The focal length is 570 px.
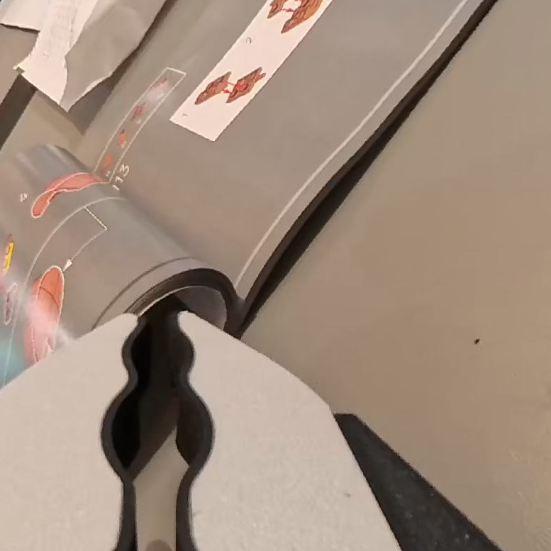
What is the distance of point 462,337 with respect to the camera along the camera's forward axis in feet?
0.443

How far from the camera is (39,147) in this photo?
22.8 centimetres

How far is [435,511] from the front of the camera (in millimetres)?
79

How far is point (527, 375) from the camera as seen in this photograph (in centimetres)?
12.4

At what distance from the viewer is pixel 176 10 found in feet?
0.931

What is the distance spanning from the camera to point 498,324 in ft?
0.435

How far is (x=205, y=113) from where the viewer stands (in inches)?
8.74
